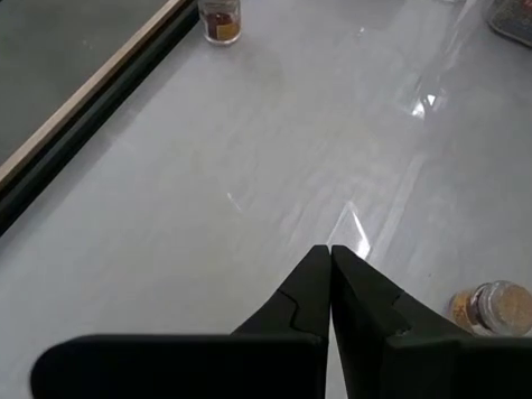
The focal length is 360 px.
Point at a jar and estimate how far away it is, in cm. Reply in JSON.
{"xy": [221, 17], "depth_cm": 35.5}
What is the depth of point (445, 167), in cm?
35.8
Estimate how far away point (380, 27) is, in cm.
41.9
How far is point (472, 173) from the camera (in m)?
0.36
